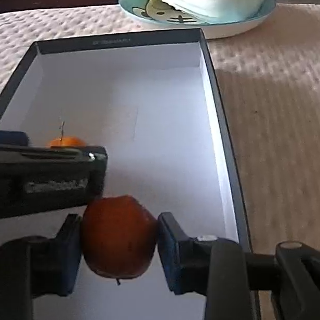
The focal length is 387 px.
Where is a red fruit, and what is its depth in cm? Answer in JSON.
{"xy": [119, 242], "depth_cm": 11.4}
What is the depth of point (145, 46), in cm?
37.8
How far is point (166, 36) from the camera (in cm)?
36.9
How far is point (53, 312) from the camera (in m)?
0.194
